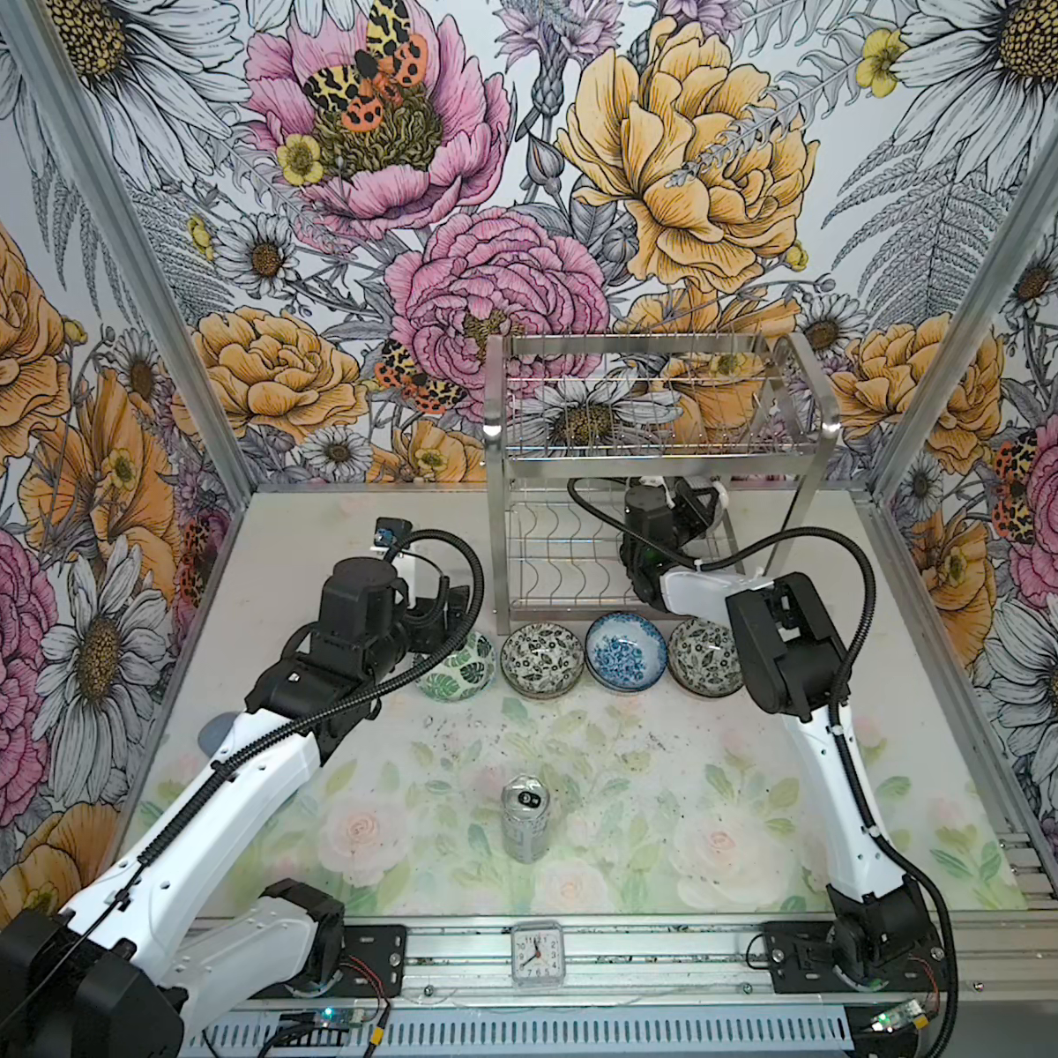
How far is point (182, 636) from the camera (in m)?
1.06
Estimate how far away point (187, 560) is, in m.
1.07
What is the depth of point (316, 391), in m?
1.10
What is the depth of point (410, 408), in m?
1.14
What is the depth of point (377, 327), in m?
1.02
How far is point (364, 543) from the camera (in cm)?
114.5
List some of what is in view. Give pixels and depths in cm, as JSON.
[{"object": "blue floral bowl", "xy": [627, 652], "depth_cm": 97.5}, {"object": "silver drink can", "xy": [525, 800], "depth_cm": 72.9}]
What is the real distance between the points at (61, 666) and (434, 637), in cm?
46.2
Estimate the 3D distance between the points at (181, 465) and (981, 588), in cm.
125.2
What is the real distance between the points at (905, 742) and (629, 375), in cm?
67.8
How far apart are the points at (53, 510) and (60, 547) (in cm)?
4.5
